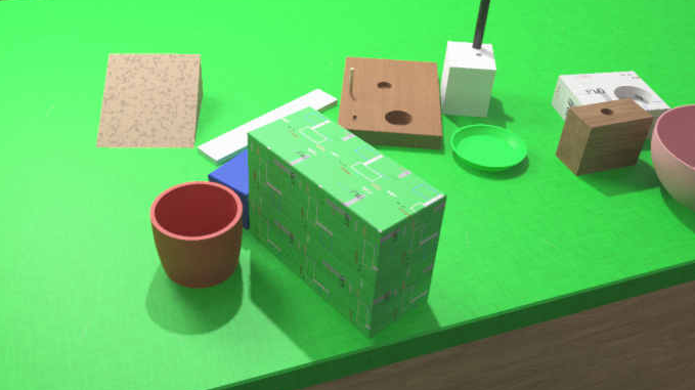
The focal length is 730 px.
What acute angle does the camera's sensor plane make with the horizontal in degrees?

52 degrees

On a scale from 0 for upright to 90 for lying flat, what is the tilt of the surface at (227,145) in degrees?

90 degrees

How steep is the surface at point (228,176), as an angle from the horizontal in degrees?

0 degrees

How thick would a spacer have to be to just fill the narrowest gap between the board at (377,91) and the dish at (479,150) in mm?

9 millimetres

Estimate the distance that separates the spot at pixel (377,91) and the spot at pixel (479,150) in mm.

141 millimetres

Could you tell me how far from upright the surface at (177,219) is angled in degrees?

5 degrees

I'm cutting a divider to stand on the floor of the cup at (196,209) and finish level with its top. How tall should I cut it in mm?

58 millimetres

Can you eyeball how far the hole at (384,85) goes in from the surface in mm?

6 millimetres

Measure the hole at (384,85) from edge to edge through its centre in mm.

17 millimetres

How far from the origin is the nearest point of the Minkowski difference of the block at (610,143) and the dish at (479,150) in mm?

34 millimetres

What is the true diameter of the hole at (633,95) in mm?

41 millimetres

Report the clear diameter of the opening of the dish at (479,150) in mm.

75 millimetres

